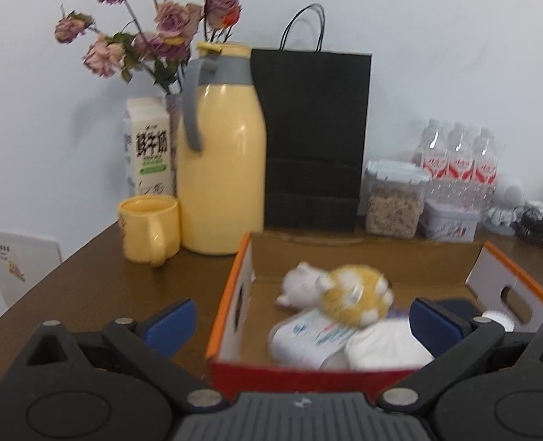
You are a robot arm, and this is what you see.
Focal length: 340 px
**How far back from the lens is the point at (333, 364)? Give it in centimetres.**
23.4

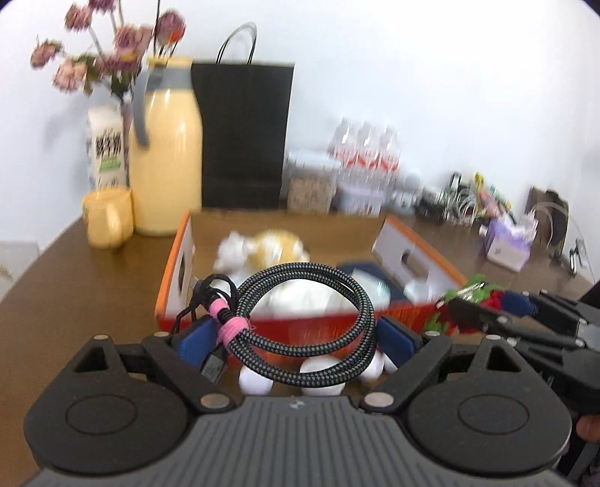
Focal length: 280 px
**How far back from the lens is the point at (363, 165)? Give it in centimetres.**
68.1

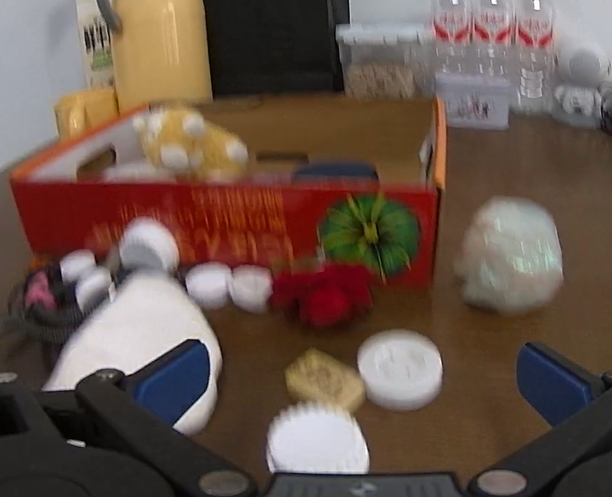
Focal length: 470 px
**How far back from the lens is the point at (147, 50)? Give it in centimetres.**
56.2

